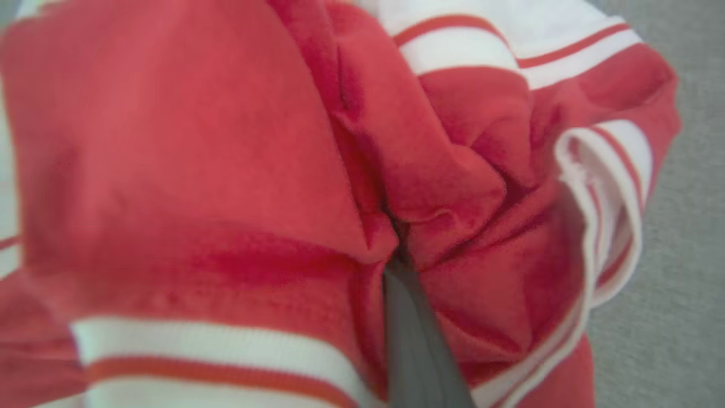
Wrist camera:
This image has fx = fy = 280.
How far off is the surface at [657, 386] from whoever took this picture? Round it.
~9 centimeters

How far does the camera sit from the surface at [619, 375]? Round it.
~9 centimeters

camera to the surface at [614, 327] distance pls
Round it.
~9 centimeters

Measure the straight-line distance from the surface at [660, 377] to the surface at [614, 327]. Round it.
~2 centimeters

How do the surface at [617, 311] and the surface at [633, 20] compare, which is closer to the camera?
the surface at [617, 311]

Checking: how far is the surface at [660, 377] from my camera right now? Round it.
~9 centimeters

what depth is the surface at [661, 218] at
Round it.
~10 centimeters

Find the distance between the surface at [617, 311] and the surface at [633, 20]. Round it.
~13 centimeters

